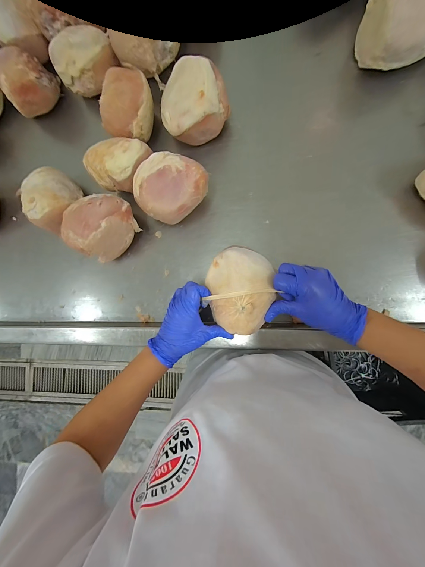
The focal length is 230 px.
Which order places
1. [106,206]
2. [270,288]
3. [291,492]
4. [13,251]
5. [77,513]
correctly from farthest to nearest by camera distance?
[13,251]
[106,206]
[270,288]
[77,513]
[291,492]

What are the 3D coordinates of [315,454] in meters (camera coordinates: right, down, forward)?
(0.085, 0.142, 0.188)

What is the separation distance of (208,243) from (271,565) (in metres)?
0.423

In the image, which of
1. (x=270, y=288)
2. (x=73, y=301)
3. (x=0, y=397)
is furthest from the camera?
(x=0, y=397)

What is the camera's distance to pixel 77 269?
495 mm

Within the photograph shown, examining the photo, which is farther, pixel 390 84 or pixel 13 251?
pixel 13 251

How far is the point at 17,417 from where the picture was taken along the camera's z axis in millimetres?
1494

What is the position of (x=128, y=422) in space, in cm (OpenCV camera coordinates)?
(-12.9, 21.4, 34.9)

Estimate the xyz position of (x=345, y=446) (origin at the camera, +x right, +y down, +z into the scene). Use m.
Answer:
(0.114, 0.139, 0.194)

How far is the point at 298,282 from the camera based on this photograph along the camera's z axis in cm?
30.0

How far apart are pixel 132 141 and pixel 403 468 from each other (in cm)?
55.3

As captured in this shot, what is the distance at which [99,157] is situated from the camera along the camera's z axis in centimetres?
41.3

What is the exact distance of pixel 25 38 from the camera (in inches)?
19.42

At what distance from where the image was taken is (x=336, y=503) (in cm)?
15.7

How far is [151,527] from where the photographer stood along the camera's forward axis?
0.534 ft

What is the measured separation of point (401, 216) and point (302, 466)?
0.447 m

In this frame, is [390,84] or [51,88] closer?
[390,84]

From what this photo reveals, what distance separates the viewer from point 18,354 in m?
1.489

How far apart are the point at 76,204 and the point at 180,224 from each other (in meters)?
0.193

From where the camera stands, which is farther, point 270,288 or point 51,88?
point 51,88

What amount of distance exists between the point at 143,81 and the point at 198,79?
0.108m

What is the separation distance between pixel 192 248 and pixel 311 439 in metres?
0.367

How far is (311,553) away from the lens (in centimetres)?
13.4
